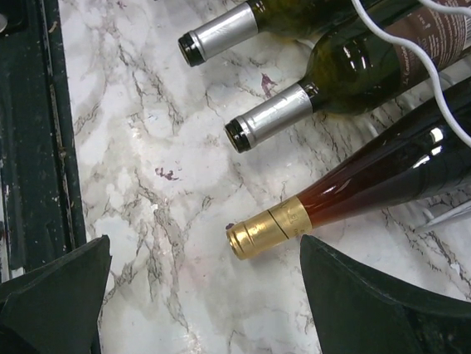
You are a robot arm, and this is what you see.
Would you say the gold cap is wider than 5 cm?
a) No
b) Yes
a)
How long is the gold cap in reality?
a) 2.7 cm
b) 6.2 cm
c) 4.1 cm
b)
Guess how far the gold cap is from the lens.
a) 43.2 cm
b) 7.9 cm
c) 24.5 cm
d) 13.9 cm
c)
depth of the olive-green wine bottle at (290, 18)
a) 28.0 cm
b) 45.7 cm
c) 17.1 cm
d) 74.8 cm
a)
